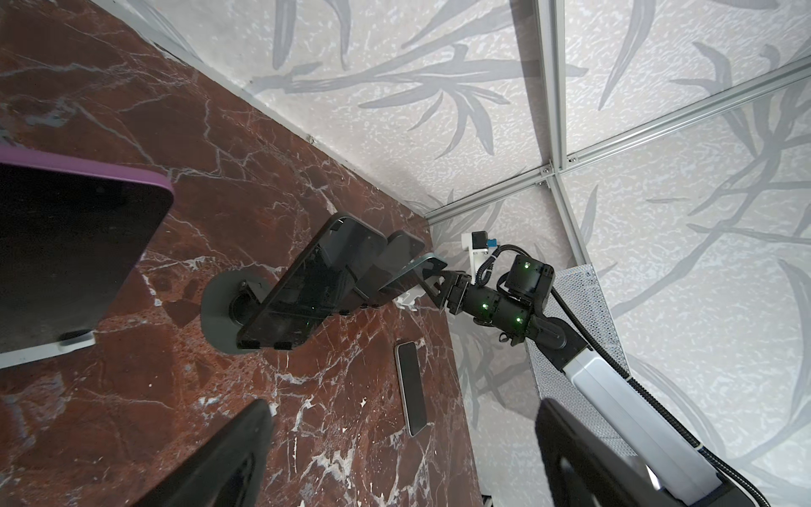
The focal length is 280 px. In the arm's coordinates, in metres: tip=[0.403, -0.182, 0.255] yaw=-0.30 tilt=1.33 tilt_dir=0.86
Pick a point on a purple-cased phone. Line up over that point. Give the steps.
Purple-cased phone: pixel (83, 212)
Where the gripper would land: (102, 450)
Error right in the image ≈ -0.087 m
Error up in the image ≈ 0.071 m
Image right, in the arm's axes = (cos(yaw), sin(yaw)) = (cos(-0.30), sin(-0.30)) = (0.955, -0.296)
Image up, in the arm's axes = (-sin(yaw), cos(yaw)) = (0.296, 0.955)
Move = error right × image right + error up × image up = -0.087 × (0.955, -0.296) + 0.071 × (0.296, 0.955) = (-0.062, 0.094) m
Goal = tip + move = (0.403, -0.182) + (-0.062, 0.094) = (0.341, -0.088) m
Distance to move = √((-0.062)² + 0.094²) = 0.113 m
Lined up to begin with (within 0.02 m)? 0.113 ≥ 0.02, so no
